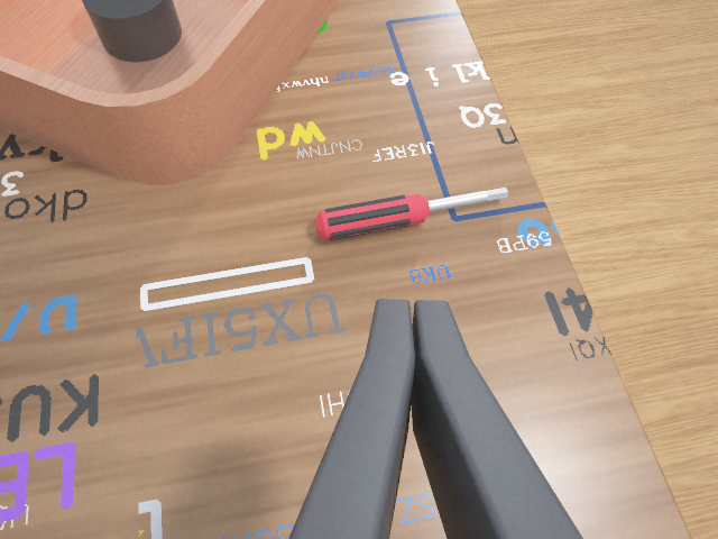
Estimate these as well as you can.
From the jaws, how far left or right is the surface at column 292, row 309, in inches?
Left 1.6 inches
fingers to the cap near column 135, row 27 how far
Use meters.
0.243 meters
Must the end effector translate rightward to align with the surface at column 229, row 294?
Nope
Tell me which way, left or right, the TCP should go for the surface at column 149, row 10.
Left
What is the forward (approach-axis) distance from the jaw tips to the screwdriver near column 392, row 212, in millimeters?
124 millimeters
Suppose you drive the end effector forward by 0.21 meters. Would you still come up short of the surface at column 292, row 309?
Nope
